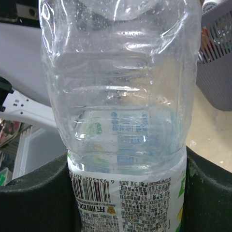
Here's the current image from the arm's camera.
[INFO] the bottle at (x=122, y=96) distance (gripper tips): 0.08 m
